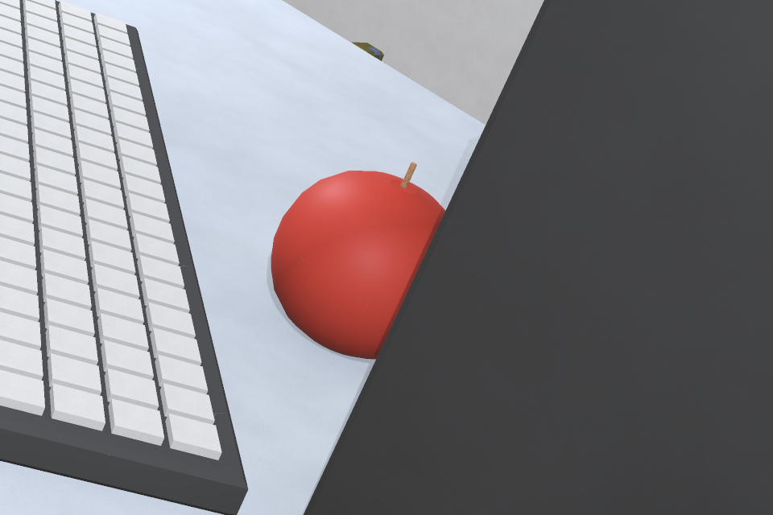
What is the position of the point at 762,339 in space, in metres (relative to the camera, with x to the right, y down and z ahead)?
(0.099, 0.022, 0.459)

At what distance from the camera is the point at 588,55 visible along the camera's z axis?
46.4 cm

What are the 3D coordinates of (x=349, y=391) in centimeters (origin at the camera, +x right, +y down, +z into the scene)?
(-1.4, 5.1, 66.1)

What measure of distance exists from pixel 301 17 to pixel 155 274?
521mm

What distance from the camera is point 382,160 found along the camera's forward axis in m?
0.93

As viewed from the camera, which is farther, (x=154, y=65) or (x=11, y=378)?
(x=154, y=65)

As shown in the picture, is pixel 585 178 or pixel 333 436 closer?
pixel 585 178

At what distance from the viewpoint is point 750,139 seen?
45.1 centimetres

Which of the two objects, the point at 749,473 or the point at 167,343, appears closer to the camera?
the point at 749,473

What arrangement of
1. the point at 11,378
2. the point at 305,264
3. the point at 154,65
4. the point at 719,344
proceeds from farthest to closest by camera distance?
the point at 154,65
the point at 305,264
the point at 11,378
the point at 719,344

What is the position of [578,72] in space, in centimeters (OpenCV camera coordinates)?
(5.1, -4.9, 46.5)

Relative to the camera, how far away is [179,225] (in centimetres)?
70.0

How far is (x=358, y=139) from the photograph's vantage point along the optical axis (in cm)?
95.0

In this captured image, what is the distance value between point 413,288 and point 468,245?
0.02m

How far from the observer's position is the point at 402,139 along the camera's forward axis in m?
0.98

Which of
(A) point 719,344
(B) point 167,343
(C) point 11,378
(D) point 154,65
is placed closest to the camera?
(A) point 719,344

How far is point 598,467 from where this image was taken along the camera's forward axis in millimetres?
483

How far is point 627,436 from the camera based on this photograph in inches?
18.84

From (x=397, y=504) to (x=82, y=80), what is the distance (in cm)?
35.7

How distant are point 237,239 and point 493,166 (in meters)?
0.29

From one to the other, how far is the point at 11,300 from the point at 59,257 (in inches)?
1.88

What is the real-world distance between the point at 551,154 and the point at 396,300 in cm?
19.0

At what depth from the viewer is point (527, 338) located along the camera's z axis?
1.591 ft
